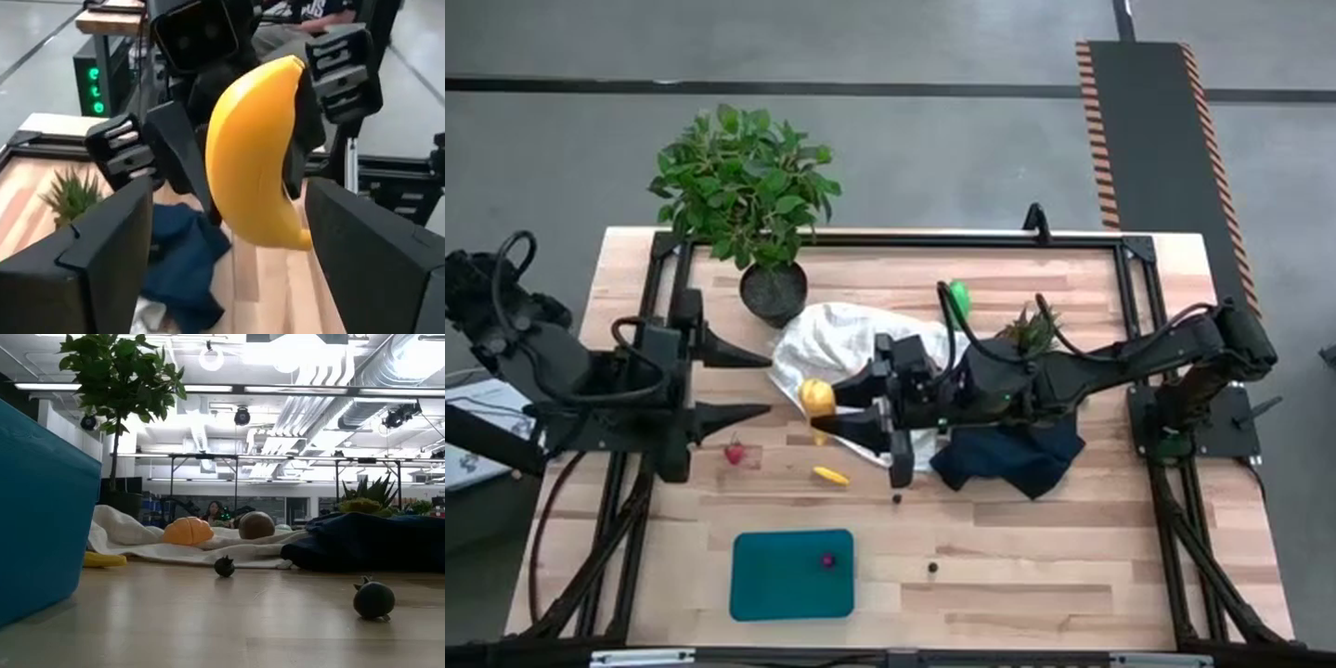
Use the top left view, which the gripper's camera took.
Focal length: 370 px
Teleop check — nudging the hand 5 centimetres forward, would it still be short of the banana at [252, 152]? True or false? false
